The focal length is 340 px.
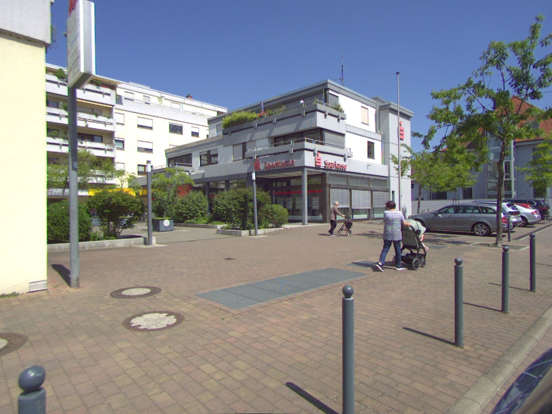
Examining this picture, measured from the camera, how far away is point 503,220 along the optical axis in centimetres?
1262

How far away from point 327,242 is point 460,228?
7.83 metres

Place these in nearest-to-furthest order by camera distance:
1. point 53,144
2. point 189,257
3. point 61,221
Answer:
1. point 189,257
2. point 61,221
3. point 53,144

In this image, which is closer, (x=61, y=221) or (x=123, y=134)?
(x=61, y=221)

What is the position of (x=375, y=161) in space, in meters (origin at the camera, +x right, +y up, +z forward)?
(8.10, 3.55, 28.40)

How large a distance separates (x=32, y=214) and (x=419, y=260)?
7731mm

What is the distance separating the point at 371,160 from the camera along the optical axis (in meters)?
27.8

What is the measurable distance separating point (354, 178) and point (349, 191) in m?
1.22

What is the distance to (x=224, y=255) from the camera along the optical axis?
30.7 feet

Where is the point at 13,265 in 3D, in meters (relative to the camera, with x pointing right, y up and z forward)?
(-4.05, -0.87, 5.09)

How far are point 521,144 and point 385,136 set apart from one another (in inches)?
621

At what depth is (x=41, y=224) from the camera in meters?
5.37

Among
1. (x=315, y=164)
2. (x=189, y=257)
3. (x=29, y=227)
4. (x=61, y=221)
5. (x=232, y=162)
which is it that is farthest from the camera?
(x=232, y=162)

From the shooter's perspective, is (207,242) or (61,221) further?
(207,242)

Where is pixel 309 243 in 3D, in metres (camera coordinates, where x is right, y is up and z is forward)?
(1.22, -1.26, 12.45)

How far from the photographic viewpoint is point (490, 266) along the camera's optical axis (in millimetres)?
8360

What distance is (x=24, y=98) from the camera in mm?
5200

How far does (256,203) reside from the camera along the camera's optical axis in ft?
58.9

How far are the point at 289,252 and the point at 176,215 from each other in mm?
19015

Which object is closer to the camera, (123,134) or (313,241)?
(313,241)

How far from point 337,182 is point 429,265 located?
15.3m

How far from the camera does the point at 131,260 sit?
8.47 meters

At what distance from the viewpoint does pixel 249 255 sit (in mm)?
9268
